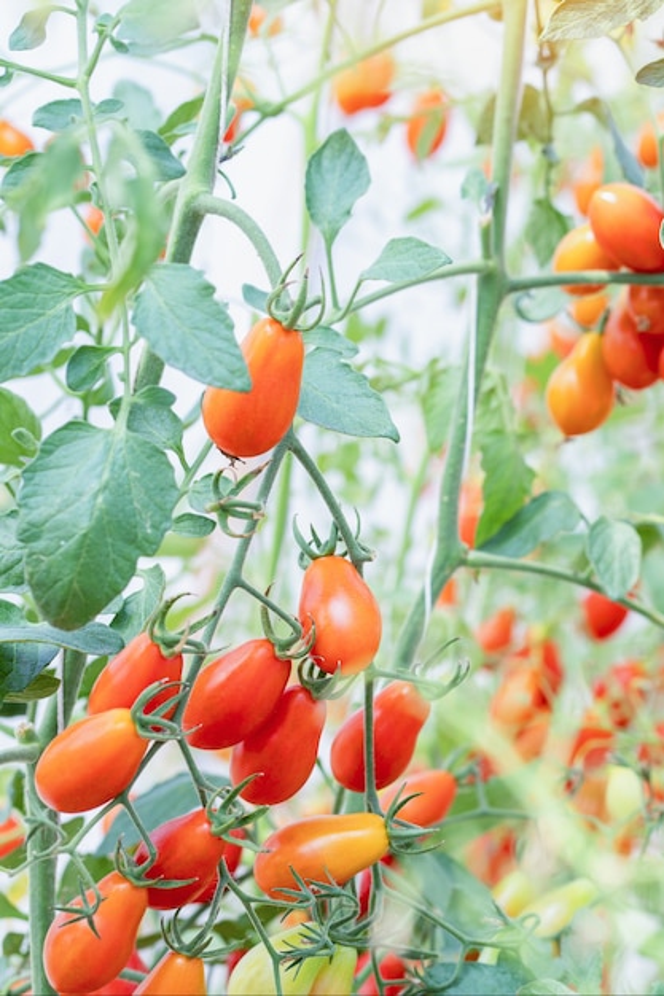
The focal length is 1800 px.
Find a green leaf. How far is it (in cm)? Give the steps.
Location: (91, 517)
Edge pixels: (54, 624), (121, 427)
Size in pixels = √((121 - 54)² + (624 - 427)²) = 208 px
Actual size ≈ 5.6 cm
Depth = focal length · actual size / size in pixels = 1800 · 5.6 / 208 = 48.5 cm
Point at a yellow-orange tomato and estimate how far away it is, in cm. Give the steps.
Location: (581, 389)
Edge pixels: (572, 435), (591, 333)
Size in pixels = √((591 - 572)² + (435 - 333)²) = 104 px
Actual size ≈ 4.2 cm
Depth = focal length · actual size / size in pixels = 1800 · 4.2 / 104 = 72.7 cm
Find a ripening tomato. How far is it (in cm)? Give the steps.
Location: (263, 395)
Edge pixels: (228, 455), (289, 330)
Size in pixels = √((289 - 228)² + (455 - 330)²) = 139 px
Actual size ≈ 3.8 cm
Depth = focal length · actual size / size in pixels = 1800 · 3.8 / 139 = 49.2 cm
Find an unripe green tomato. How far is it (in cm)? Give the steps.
Location: (561, 906)
Edge pixels: (534, 929), (593, 883)
Size in pixels = √((593 - 534)² + (929 - 883)²) = 75 px
Actual size ≈ 3.1 cm
Depth = focal length · actual size / size in pixels = 1800 · 3.1 / 75 = 74.4 cm
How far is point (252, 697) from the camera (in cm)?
52.0
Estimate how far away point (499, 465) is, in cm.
76.2
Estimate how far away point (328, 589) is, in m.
0.523
